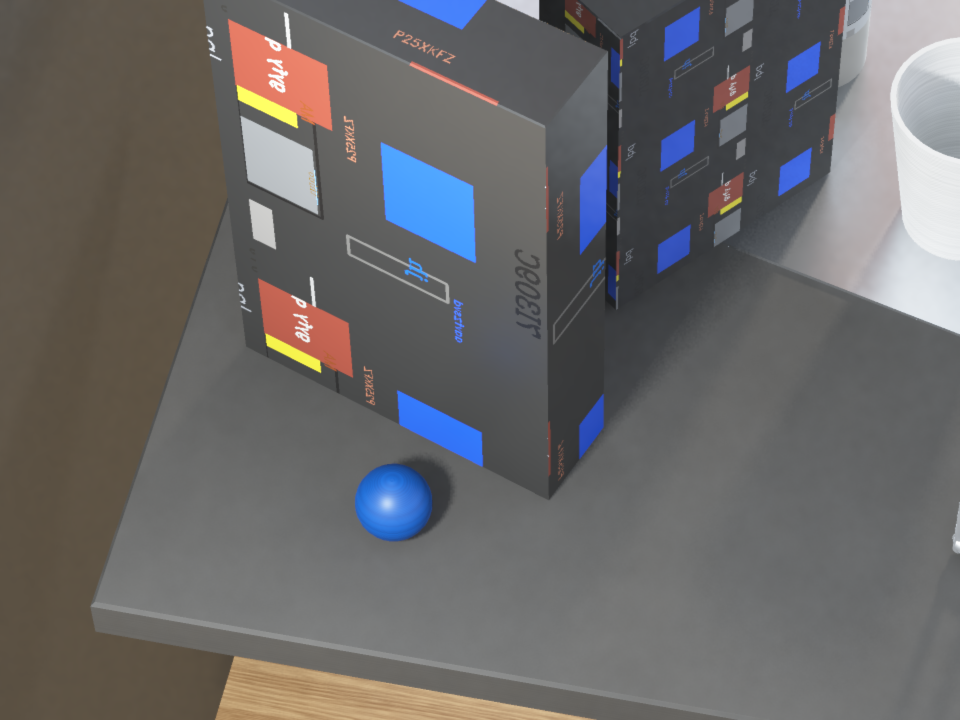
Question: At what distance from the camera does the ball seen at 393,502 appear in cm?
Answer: 178 cm

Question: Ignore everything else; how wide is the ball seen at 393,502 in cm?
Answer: 4 cm

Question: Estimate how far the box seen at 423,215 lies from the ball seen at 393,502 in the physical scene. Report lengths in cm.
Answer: 17 cm

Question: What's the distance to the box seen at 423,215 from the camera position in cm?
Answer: 169 cm

